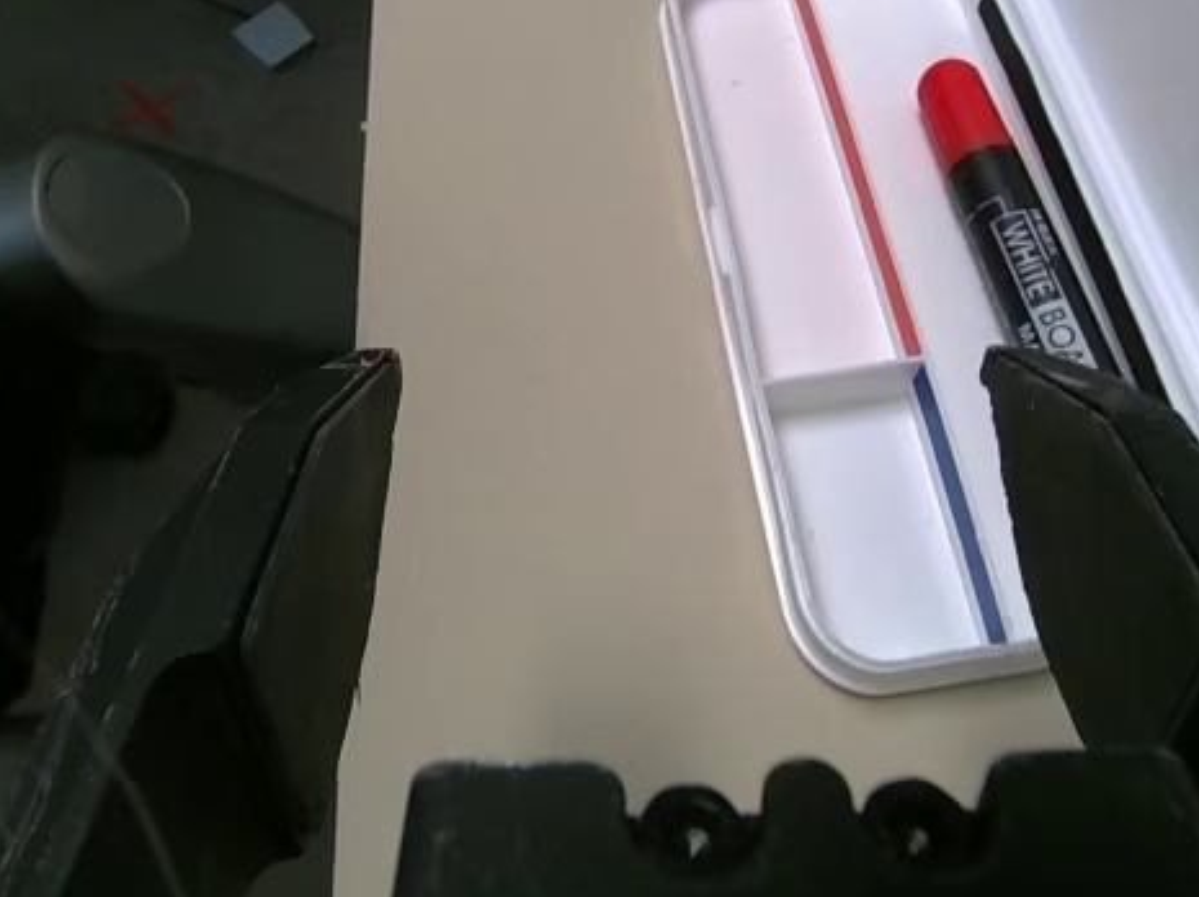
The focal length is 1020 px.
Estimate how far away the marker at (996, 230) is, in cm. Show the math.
Real size ≈ 1.7 cm
Edge pixels: (972, 243), (1042, 209)
Size in pixels = √((1042 − 972)² + (243 − 209)²) = 78 px
Depth = focal length × real size ÷ size in pixels = 1020 × 1.7 ÷ 78 = 22.2 cm
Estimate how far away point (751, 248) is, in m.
0.241
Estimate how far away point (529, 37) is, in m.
0.282
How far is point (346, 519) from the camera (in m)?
0.103
